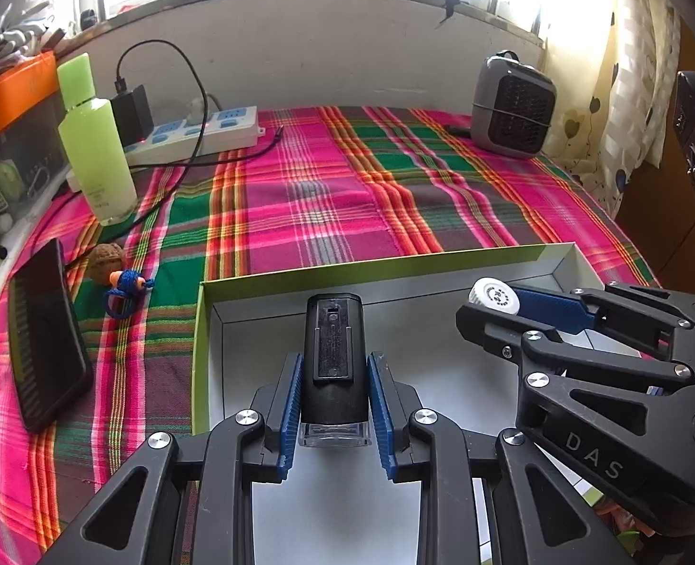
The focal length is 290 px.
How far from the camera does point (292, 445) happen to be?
0.266 feet

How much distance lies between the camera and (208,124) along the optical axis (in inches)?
10.41

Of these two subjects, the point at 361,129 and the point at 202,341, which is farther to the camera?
the point at 361,129

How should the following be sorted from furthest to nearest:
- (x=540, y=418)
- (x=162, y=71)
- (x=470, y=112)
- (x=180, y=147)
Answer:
(x=470, y=112) → (x=162, y=71) → (x=180, y=147) → (x=540, y=418)

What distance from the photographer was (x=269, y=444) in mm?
70

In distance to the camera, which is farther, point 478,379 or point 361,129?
point 361,129

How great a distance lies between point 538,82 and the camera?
9.40 inches

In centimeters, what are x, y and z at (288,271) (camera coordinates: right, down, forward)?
(-2.6, -0.5, 12.8)

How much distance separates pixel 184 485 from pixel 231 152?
293 millimetres

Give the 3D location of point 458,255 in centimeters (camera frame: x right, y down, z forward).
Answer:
(5.9, -1.4, 14.6)

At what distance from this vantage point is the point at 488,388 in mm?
135

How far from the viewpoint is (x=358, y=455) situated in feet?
0.368

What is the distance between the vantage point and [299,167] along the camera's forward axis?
9.79 inches

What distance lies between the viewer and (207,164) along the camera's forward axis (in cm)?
23.4

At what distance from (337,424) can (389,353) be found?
5.6cm

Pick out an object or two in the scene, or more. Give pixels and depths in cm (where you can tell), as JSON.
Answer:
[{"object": "dark phone", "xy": [45, 339]}, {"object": "walnut", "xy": [106, 257], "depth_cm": 14.1}, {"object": "plaid-covered tabletop", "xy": [315, 200], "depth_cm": 21.7}, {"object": "light green bottle", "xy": [95, 152]}]

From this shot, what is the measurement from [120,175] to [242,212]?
4.61 inches

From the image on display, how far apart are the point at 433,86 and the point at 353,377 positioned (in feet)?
1.806
